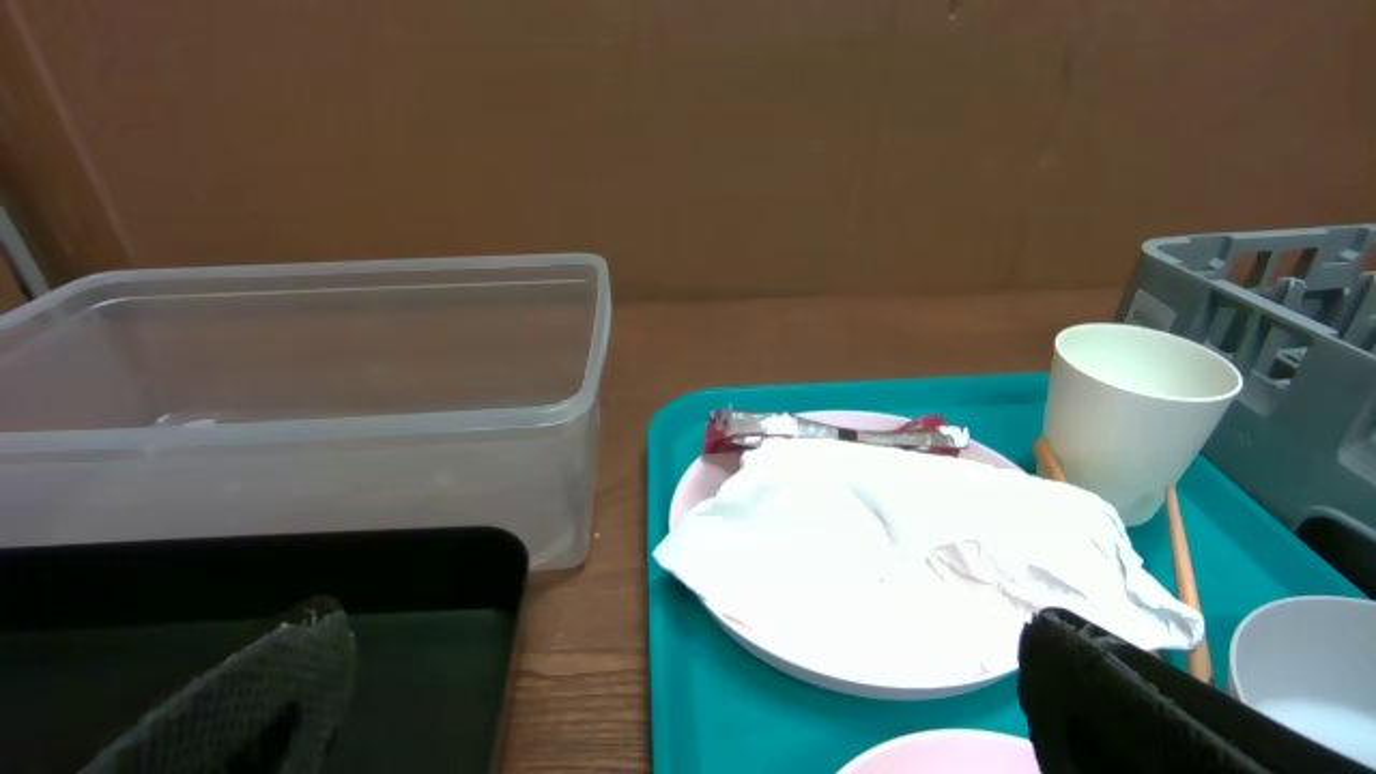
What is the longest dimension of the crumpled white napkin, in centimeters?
~20.8 centimeters
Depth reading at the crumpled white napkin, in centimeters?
~29.6 centimeters
